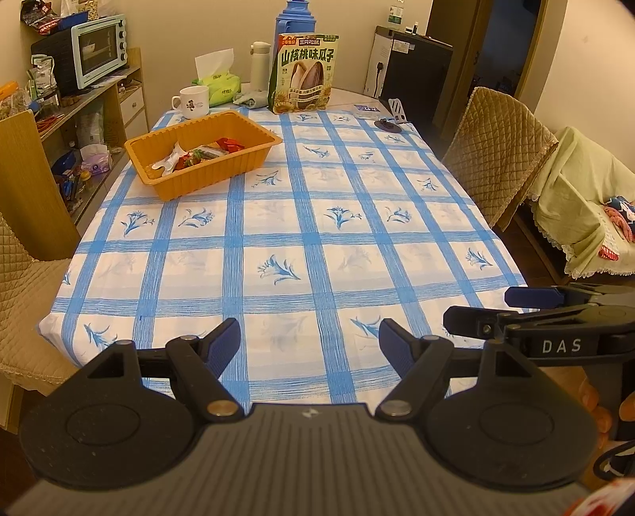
Can you tell how much farther the camera is from the point at (143, 56) than from the orange tray seen at (254, 158)?
=> About 58.6 cm.
Between the checked tablecloth seen at (317, 254) and the large sunflower-seed bag seen at (303, 73), which is further from where the shot was taken?
=> The large sunflower-seed bag.
How far into the scene is the point at (167, 281), counting from the camera?
=> About 37.2 cm.
Compared with the point at (533, 87), is the point at (256, 360) farther from the camera?
=> No.
Give me the depth of the point at (521, 170).
=> About 79.9 cm.
